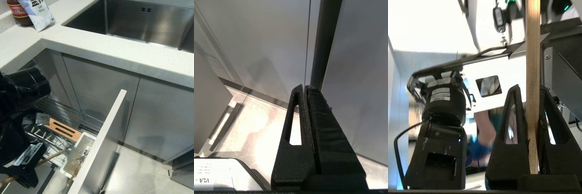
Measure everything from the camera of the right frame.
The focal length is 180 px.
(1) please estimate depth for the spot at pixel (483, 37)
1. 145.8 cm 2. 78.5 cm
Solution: 2
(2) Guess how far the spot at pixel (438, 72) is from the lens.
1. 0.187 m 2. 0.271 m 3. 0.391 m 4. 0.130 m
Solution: 3
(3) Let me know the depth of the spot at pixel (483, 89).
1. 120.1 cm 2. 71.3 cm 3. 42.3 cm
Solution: 3
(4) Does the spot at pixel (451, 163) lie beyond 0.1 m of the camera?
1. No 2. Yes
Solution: 2
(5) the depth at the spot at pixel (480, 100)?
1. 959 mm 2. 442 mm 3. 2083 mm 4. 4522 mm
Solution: 2
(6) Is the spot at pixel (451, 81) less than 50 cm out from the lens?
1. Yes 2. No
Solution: 1
